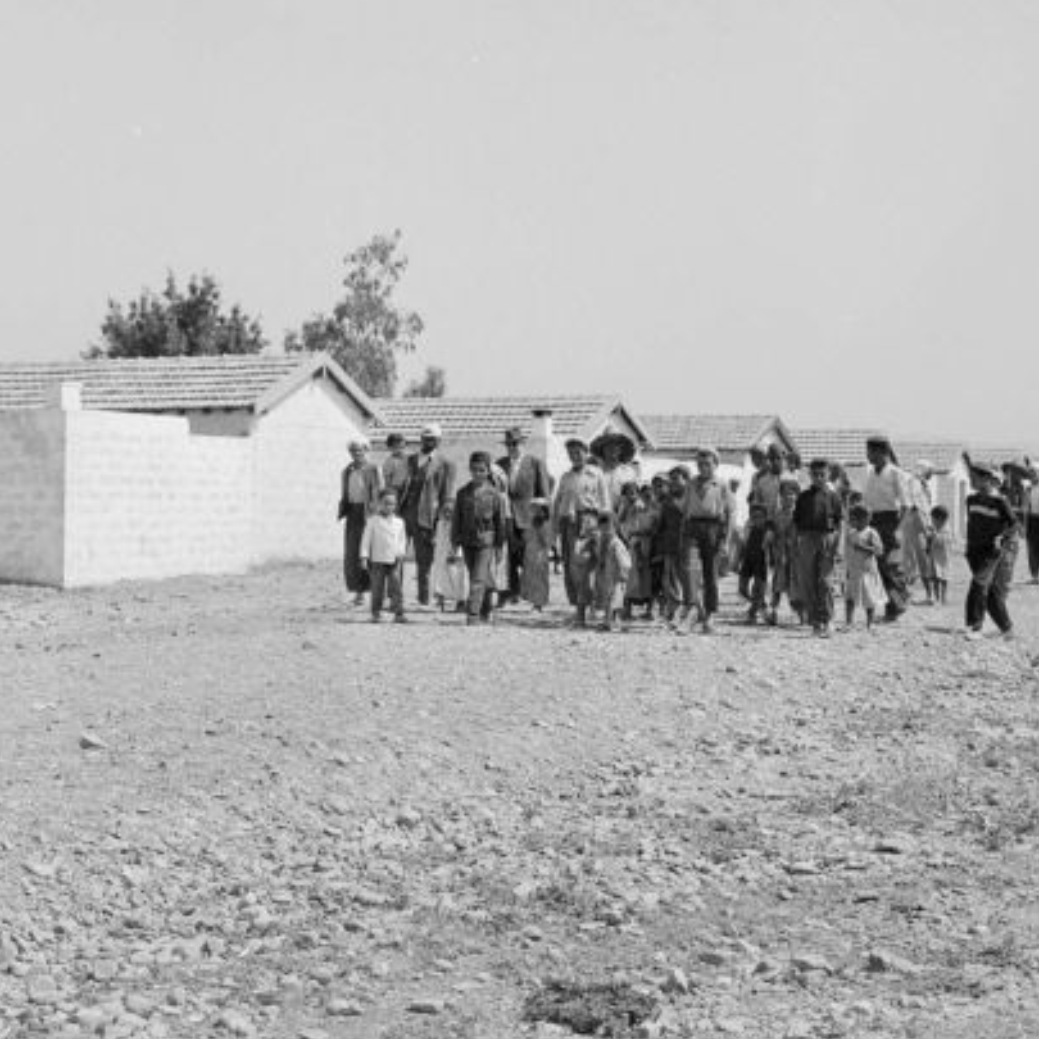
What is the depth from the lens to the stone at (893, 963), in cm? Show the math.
Edges: (866, 960), (920, 968)
Physical size across the line of sight ≈ 17.9 cm
Size in the image = √((920 − 866)² + (968 − 960)²) = 55 px
Focal length ≈ 1590 px
Depth = focal length × physical size / size in the image = 1590 × 17.9 / 55 = 517.5 cm
